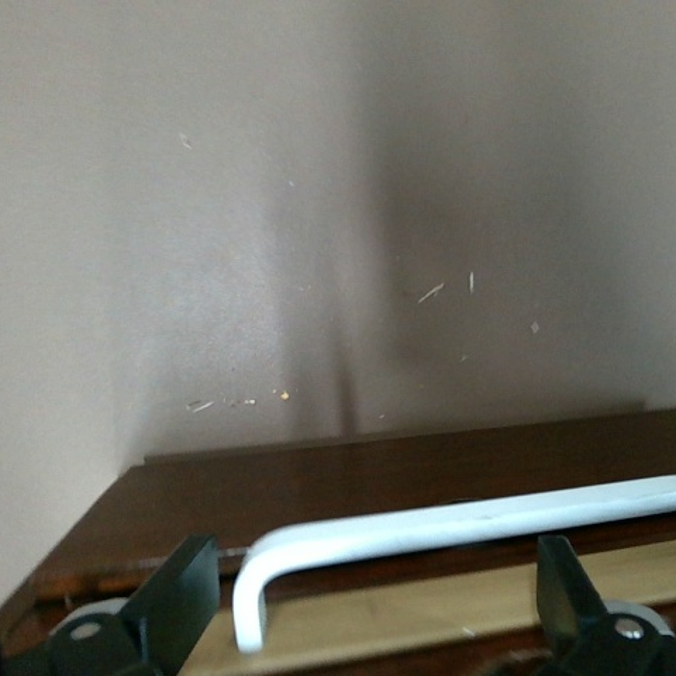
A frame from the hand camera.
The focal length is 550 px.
Operator: In the gripper's frame of reference, is the white handle up or down from the jaws' axis, and how much? (Unit: millimetres) Digits only. Count up as positive.
Robot: 4
Operator: What's the sideways correction so the jaws line up with the white handle? (Unit: millimetres) Digits only. Use signs: + is right.
Robot: -6
